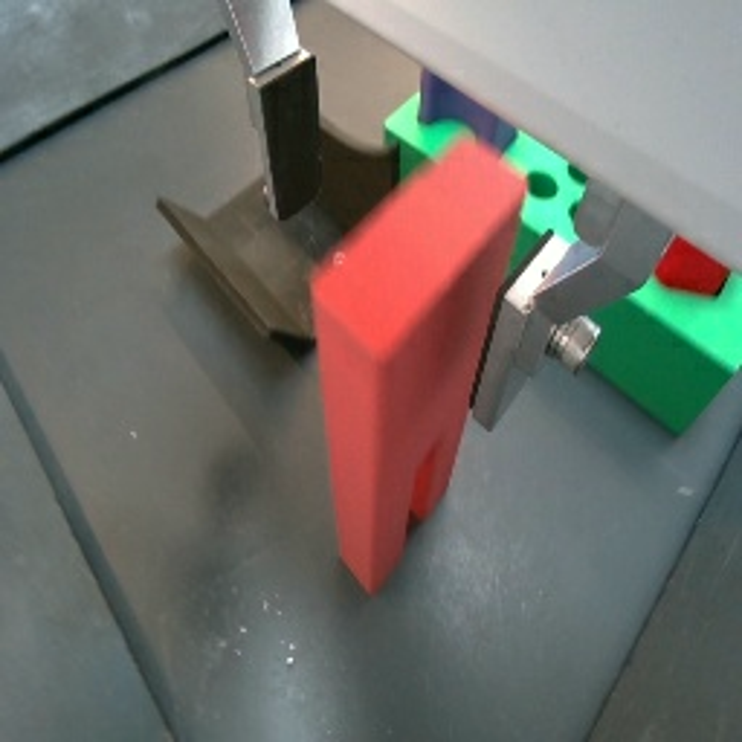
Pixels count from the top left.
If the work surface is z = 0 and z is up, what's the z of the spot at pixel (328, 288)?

Roughly 15 cm.

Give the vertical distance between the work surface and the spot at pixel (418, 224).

Roughly 15 cm.

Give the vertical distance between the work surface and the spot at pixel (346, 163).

Roughly 5 cm.

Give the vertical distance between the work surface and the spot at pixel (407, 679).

Roughly 0 cm.

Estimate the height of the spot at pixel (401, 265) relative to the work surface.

Roughly 15 cm.

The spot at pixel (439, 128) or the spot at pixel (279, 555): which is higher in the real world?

The spot at pixel (439, 128).

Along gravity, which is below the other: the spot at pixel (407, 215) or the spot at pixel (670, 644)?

The spot at pixel (670, 644).

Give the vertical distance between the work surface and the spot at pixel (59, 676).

Roughly 3 cm.

